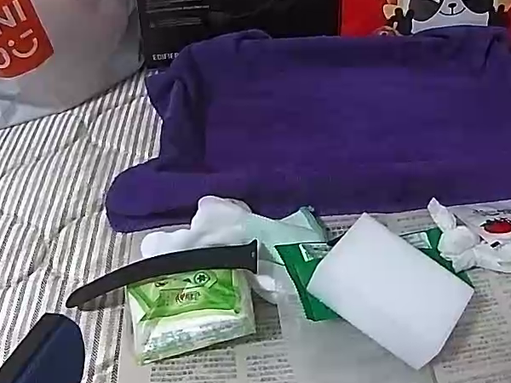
[INFO] object length the white sponge block located at (376, 278): 8.0 cm.
[INFO] the Miniso bag located at (7, 9) vs the white sponge block located at (376, 278) farther: The Miniso bag.
[INFO] width (the white sponge block located at (376, 278)): 5.5 cm.
